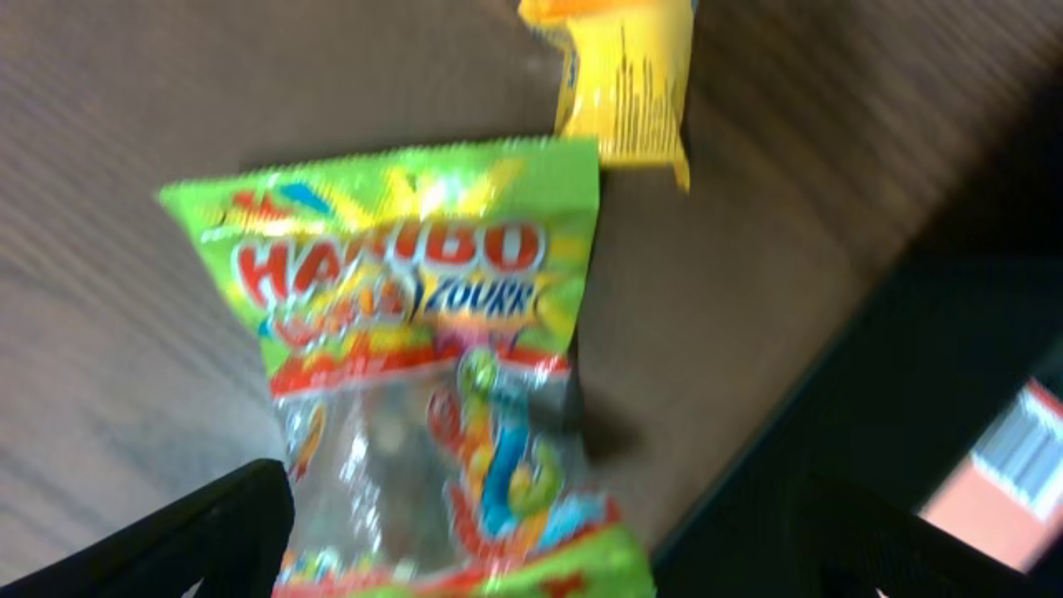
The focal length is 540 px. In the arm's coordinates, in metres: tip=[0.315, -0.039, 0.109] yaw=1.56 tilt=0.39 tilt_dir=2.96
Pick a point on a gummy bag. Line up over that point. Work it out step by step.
Gummy bag: at (396, 259)
Spot straight below the gripper: (512, 372)
Offset right in the image ≈ -0.040 m
Offset up in the image ≈ 0.041 m
Image right, in the arm's axes = (cos(yaw), sin(yaw)) = (cos(1.56), sin(1.56)) = (0.011, 1.000)
Image up, in the arm's axes = (-sin(yaw), cos(yaw)) = (-1.000, 0.011)
Move = offset right · image right + offset up · image up = -0.040 · (0.011, 1.000) + 0.041 · (-1.000, 0.011) = (-0.041, -0.040) m
Goal = tip + move = (0.315, -0.039) + (-0.041, -0.040) = (0.274, -0.079) m
Length of the move = √((-0.041)² + (-0.040)²) = 0.057 m
Lined up already (within 0.02 m)? 0.057 ≥ 0.02, so no
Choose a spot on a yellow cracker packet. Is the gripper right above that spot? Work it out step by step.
Yellow cracker packet: at (622, 39)
Spot straight below the gripper: (512, 372)
Offset right in the image ≈ 0.033 m
Offset up in the image ≈ 0.110 m
Image right, in the arm's axes = (cos(yaw), sin(yaw)) = (cos(1.56), sin(1.56)) = (0.011, 1.000)
Image up, in the arm's axes = (-sin(yaw), cos(yaw)) = (-1.000, 0.011)
Move = offset right · image right + offset up · image up = 0.033 · (0.011, 1.000) + 0.110 · (-1.000, 0.011) = (-0.110, 0.034) m
Goal = tip + move = (0.315, -0.039) + (-0.110, 0.034) = (0.205, -0.005) m
Length of the move = √((-0.110)² + 0.034²) = 0.115 m
Lined up (within 0.02 m)? 0.115 ≥ 0.02, so no
